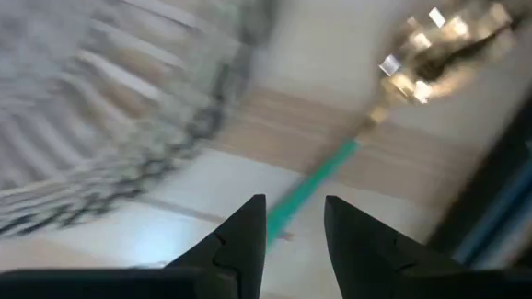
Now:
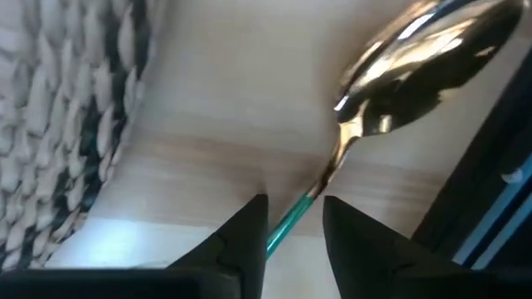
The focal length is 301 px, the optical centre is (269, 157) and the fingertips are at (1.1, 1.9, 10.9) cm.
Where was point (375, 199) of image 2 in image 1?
[410, 161]
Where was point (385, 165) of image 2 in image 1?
[421, 131]
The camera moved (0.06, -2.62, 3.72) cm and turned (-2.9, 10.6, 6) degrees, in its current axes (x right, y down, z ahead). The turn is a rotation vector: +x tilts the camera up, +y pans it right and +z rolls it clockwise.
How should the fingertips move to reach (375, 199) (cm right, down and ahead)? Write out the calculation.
Same point in image 1: (410, 161)
Lens distortion: small
With the camera's turn undone = (410, 161) rotated by (2.9, -10.6, -6) degrees = (346, 135)
Parallax in y = 135 − 199 = -64 px
Pixels from centre = 135 − 157 = -22 px
Depth = (focal length × move down − pixels from centre × move ahead) ÷ parallax = (301 × (-2.62) − (-22) × 3.72) ÷ (-64) = (-788.62 − (-81.84)) ÷ (-64) = -706.78 ÷ (-64) = 11.0 cm
Right of the camera = (x − centre x) × depth ÷ focal length = (375 − 269) × 11.0 ÷ 301 = 3.9 cm
Down from the camera = (y − centre y) × depth ÷ focal length = (199 − 157) × 11.0 ÷ 301 = 1.5 cm
From the fingertips = (right, down, depth) − fingertips = (3.9, 1.5, 11.0) − (1.1, 1.9, 10.9) = (2.8, -0.4, 0.1) cm
Between the fingers? maybe
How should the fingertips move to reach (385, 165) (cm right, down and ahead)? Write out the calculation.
Same point in image 1: (421, 131)
Lens distortion: small
With the camera's turn undone = (421, 131) rotated by (2.9, -10.6, -6) degrees = (353, 106)
Parallax in y = 106 − 165 = -59 px
Pixels from centre = 106 − 157 = -51 px
Depth = (focal length × move down − pixels from centre × move ahead) ÷ parallax = (301 × (-2.62) − (-51) × 3.72) ÷ (-59) = (-788.62 − (-189.72)) ÷ (-59) = -598.9 ÷ (-59) = 10.2 cm
Right of the camera = (x − centre x) × depth ÷ focal length = (385 − 269) × 10.2 ÷ 301 = 3.9 cm
Down from the camera = (y − centre y) × depth ÷ focal length = (165 − 157) × 10.2 ÷ 301 = 0.3 cm
From the fingertips = (right, down, depth) − fingertips = (3.9, 0.3, 10.2) − (1.1, 1.9, 10.9) = (2.8, -1.6, -0.7) cm
Between the fingers? maybe
